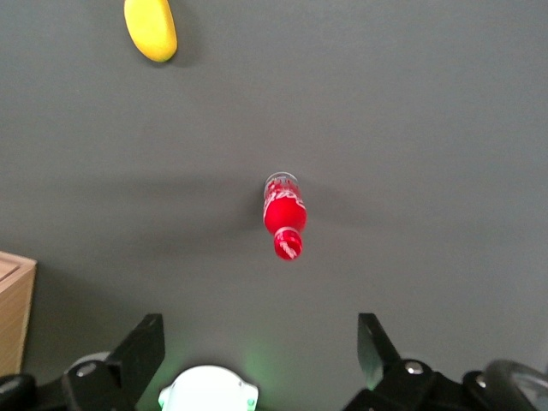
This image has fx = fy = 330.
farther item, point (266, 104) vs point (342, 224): point (342, 224)
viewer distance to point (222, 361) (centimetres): 60.4
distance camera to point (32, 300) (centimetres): 54.1
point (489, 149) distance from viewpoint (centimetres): 47.9
